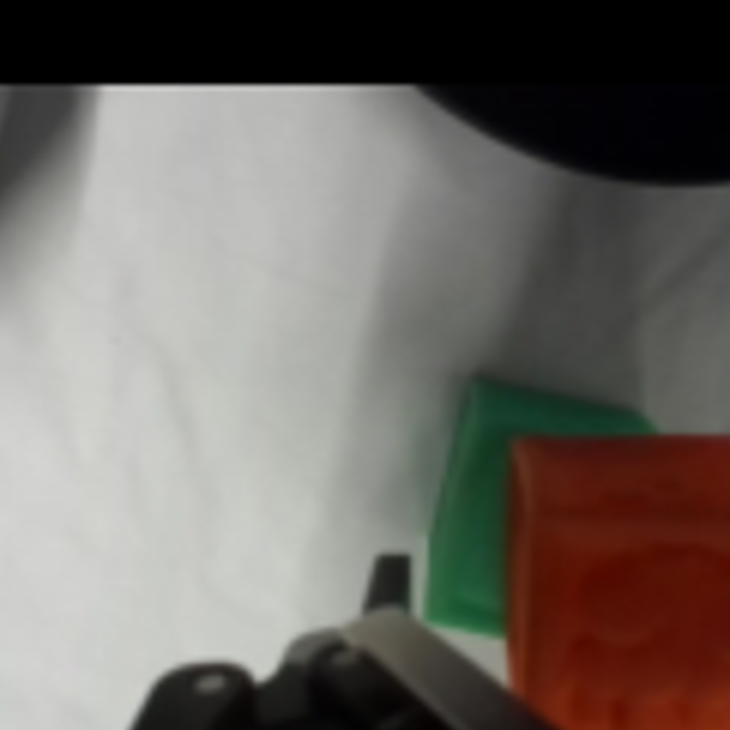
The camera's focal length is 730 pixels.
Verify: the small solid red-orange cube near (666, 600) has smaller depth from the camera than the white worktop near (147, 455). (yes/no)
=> Yes.
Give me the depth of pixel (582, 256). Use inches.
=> Roughly 8 inches.
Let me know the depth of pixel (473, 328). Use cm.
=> Roughly 21 centimetres.
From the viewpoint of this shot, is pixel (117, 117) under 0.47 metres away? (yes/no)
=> Yes.
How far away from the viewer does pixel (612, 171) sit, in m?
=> Roughly 0.14 metres.
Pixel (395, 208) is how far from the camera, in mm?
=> Roughly 212 millimetres.
